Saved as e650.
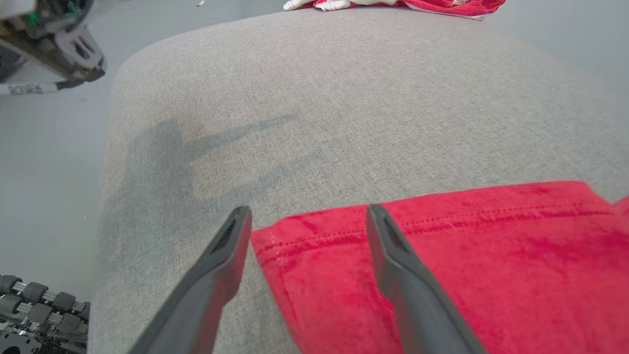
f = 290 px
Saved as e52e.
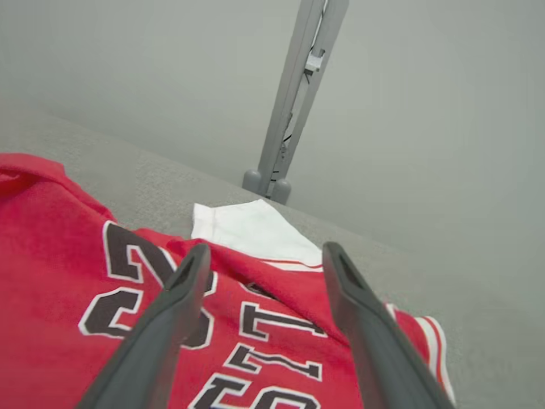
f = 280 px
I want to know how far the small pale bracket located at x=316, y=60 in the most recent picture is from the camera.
50.1 cm
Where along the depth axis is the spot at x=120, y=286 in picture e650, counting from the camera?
14.9 cm
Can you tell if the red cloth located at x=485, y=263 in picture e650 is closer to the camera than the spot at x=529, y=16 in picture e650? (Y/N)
Y
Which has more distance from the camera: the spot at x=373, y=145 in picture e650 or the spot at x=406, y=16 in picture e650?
the spot at x=406, y=16 in picture e650
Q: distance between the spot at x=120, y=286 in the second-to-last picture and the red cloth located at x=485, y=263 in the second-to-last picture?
18.4 cm
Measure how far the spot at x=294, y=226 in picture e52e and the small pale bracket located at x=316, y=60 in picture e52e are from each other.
32.1 cm
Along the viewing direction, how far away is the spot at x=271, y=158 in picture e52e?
61.7 cm
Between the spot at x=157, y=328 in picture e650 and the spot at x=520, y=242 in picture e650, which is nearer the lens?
the spot at x=157, y=328 in picture e650
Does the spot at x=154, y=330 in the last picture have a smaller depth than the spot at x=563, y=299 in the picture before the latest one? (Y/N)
Y
